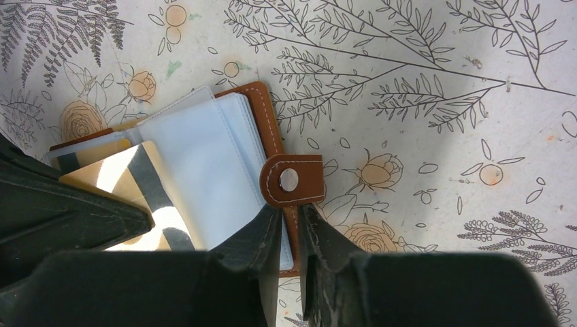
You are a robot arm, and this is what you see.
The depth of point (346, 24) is 13.3 centimeters.
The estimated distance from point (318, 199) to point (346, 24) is 8.0 centimeters.
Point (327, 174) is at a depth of 14.7 centimeters.
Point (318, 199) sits 13.2 centimeters from the camera.
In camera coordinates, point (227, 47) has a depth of 15.1 centimeters.
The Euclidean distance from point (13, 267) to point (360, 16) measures 20.7 centimeters.
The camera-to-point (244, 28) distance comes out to 14.6 centimeters.
